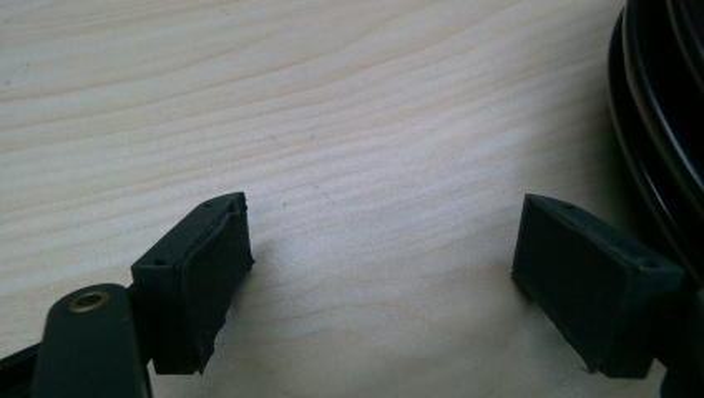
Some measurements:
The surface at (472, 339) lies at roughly 3.7 in from the camera.
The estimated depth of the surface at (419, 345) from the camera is 3.7 in.
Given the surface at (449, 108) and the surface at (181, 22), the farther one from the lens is the surface at (181, 22).
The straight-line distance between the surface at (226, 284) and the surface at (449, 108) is 3.9 in.
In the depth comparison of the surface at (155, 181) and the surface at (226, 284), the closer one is the surface at (226, 284).
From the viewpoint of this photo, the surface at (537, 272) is 3.2 in away.
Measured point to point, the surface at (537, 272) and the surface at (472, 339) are 1.0 in apart.
